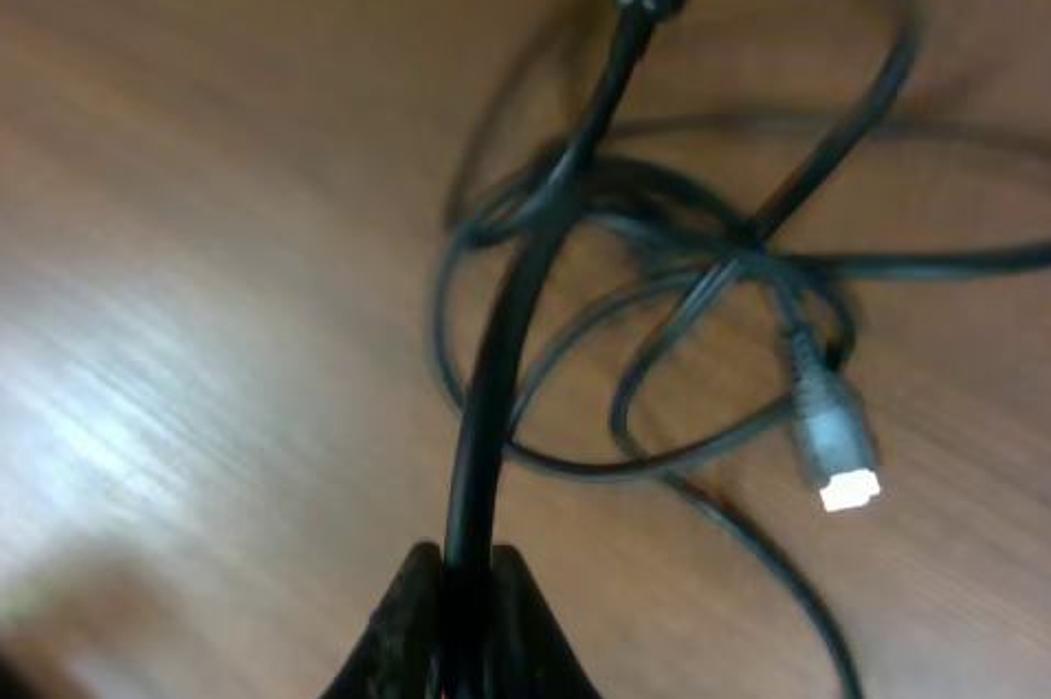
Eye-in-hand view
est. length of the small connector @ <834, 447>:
6.0 cm
